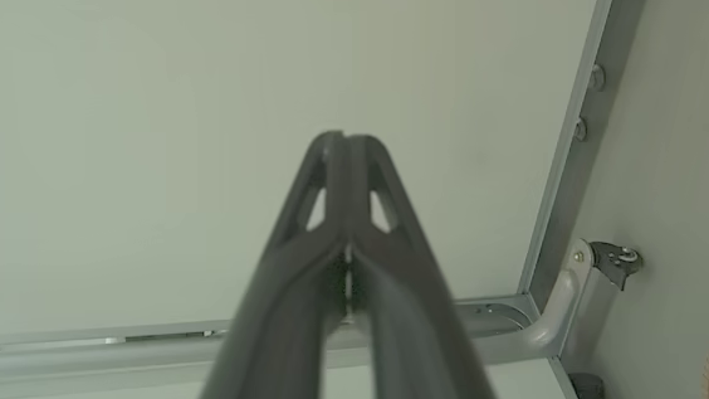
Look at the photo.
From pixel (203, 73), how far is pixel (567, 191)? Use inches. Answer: 24.0 inches.
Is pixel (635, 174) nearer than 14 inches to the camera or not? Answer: No.
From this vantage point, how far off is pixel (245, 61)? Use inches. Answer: 29.1 inches.
